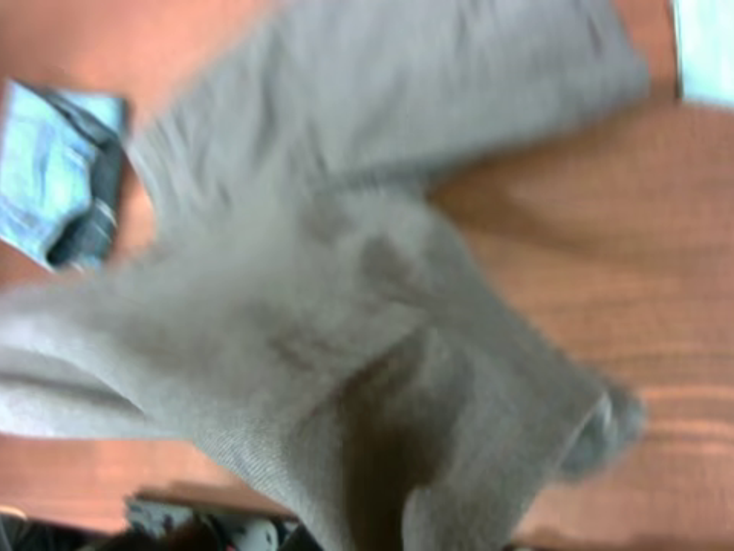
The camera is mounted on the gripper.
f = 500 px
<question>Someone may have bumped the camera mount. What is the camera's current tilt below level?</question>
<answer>61°</answer>
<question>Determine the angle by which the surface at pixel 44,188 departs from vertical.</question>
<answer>89°</answer>
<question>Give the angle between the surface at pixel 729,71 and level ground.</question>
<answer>2°</answer>
